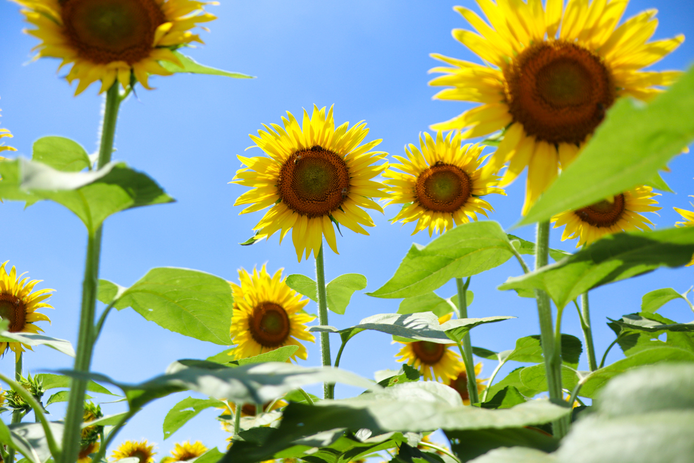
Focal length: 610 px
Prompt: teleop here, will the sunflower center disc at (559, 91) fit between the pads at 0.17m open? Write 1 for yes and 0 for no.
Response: 1

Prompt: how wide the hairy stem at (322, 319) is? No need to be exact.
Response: 0.01m.

